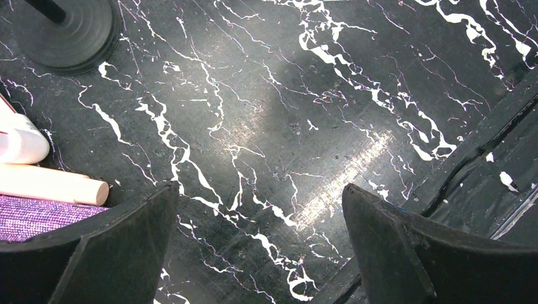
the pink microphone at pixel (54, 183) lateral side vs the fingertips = Left
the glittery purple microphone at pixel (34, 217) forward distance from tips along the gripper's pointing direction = 29mm
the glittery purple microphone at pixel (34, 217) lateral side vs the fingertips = Left
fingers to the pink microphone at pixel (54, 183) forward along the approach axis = 65mm
